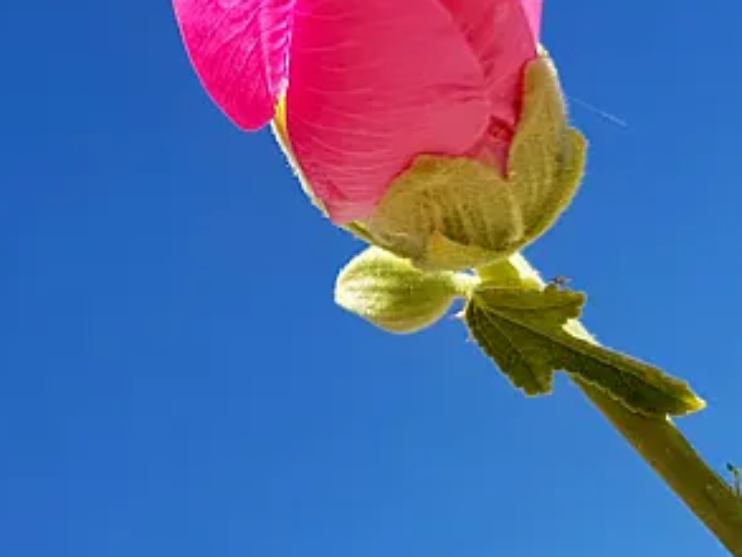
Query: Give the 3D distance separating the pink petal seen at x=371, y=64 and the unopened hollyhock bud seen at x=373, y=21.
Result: 0.4 cm
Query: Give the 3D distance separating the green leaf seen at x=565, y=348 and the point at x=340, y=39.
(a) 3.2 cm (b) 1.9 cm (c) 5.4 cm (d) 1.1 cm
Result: (a)
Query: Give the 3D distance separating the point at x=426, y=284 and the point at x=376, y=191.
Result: 1.2 cm
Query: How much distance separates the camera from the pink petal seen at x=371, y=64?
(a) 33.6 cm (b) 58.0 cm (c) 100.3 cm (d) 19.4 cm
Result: (d)
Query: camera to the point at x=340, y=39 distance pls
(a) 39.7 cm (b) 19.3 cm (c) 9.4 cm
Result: (b)
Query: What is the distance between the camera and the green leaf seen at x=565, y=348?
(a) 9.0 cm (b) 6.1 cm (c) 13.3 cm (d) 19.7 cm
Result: (d)
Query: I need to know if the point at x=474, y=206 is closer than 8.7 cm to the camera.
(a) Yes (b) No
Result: (b)
